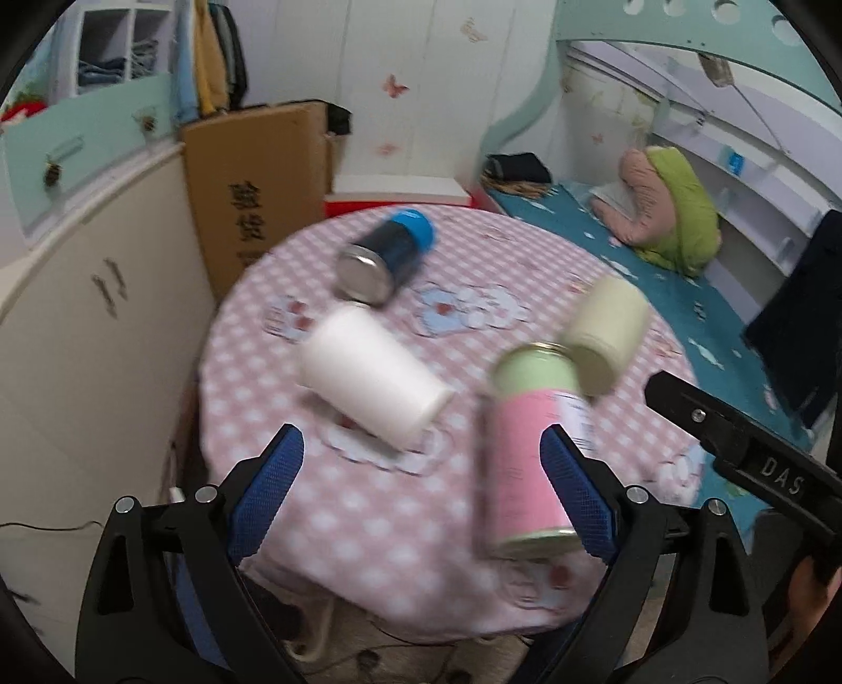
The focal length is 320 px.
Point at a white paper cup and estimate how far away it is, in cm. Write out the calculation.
Location: (352, 362)
Edge pixels: (315, 327), (426, 427)
Size in the image = sqrt((426 - 315)^2 + (427 - 327)^2) = 149 px
Real size ≈ 9.0 cm
Distance from the camera = focal length * real size / size in the image = 320 * 9.0 / 149 = 19.3 cm
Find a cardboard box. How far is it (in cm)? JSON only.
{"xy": [256, 164], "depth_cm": 78.4}
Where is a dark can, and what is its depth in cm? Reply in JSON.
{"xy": [372, 267], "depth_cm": 27.6}
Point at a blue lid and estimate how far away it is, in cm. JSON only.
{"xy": [419, 227], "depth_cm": 32.7}
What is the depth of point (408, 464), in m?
0.21
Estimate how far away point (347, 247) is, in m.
0.28
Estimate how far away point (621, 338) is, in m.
0.23
